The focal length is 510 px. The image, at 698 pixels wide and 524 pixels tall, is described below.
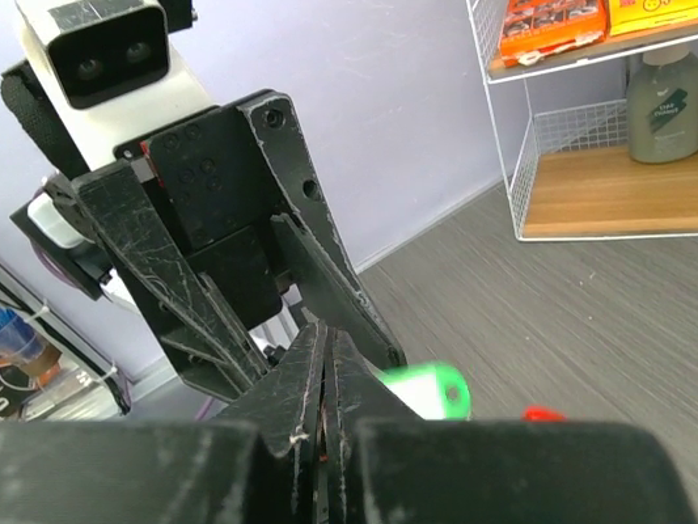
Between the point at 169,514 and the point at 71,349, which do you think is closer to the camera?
the point at 169,514

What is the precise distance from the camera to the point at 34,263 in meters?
0.679

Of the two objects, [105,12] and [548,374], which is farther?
[548,374]

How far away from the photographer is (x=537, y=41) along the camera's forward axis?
53.9cm

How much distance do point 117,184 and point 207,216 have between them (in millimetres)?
42

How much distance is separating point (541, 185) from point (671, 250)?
0.212 m

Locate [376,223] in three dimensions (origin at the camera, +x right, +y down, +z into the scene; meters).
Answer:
(0.046, -0.065, 0.875)

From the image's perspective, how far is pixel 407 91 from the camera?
30.66 inches

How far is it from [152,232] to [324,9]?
1.929 feet

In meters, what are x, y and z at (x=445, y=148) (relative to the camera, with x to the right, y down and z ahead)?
(0.159, -0.186, 0.854)

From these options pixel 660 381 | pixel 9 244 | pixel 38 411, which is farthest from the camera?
pixel 38 411

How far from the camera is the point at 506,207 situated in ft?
2.577

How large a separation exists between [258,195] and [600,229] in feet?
1.887

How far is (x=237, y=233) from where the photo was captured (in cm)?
22.4

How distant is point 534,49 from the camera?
0.540 metres

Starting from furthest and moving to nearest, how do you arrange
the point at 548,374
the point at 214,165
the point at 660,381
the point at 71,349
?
the point at 71,349 > the point at 548,374 > the point at 660,381 > the point at 214,165

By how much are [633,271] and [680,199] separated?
12.6 cm

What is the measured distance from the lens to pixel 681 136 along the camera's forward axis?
2.216ft

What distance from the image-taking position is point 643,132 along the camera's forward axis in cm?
69.1

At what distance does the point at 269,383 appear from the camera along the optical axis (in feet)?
0.322

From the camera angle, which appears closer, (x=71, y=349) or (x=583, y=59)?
(x=583, y=59)

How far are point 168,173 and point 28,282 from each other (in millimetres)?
612

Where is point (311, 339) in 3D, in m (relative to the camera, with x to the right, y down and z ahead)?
(-0.010, 0.020, 0.131)
